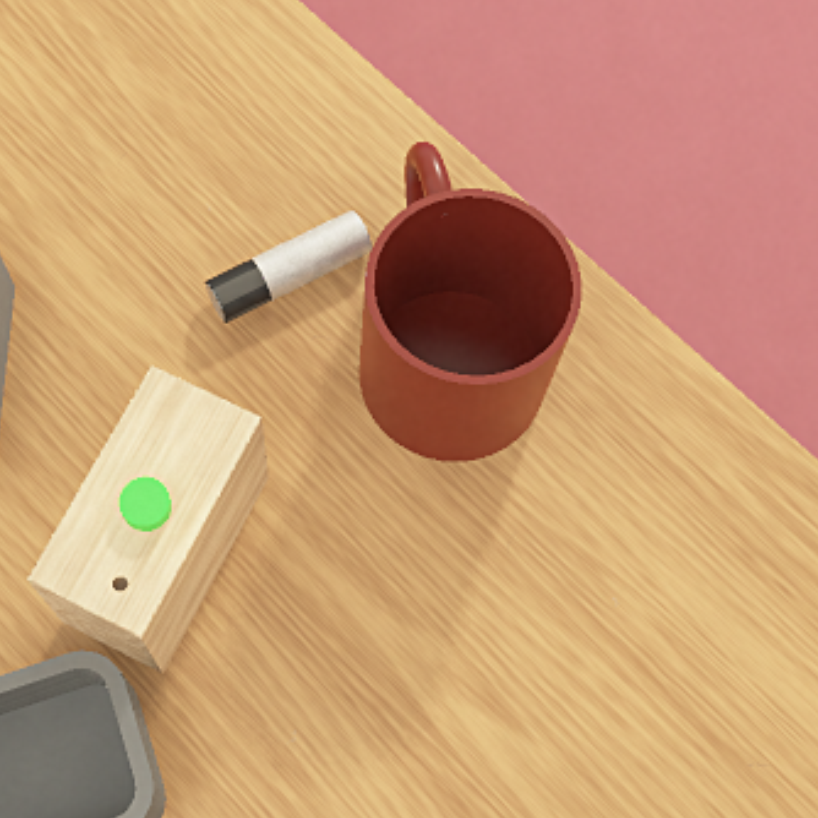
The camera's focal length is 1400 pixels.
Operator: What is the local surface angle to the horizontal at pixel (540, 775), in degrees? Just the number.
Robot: 0
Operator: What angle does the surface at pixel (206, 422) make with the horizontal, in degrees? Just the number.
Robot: 0
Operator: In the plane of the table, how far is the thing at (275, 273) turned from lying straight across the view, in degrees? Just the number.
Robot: 30
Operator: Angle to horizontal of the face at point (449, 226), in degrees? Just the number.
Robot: 90
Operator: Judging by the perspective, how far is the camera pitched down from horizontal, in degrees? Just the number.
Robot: 69
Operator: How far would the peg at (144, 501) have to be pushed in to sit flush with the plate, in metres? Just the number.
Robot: 0.007
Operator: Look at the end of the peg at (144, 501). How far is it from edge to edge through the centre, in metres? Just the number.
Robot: 0.016
